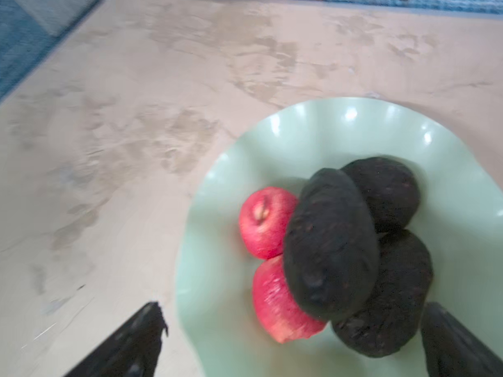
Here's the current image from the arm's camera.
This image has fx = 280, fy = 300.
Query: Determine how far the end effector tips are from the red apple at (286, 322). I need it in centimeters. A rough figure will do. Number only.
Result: 10
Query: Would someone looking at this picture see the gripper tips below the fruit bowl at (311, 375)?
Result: no
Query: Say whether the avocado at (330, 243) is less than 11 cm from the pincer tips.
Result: yes
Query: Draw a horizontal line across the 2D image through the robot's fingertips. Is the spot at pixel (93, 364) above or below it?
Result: below
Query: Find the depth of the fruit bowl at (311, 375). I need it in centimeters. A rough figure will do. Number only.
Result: 18
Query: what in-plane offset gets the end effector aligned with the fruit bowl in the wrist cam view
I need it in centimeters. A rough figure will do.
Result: 1 right, then 11 down
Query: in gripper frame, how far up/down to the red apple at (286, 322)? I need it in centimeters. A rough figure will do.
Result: 8 down
